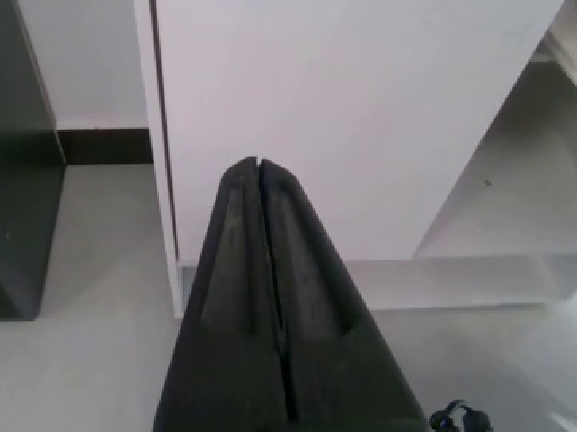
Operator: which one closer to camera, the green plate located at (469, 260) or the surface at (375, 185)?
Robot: I can't see the green plate here.
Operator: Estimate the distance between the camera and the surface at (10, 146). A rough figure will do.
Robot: I'd estimate 0.53 meters.
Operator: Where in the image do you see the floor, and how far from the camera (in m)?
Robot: (91, 321), 0.61 meters
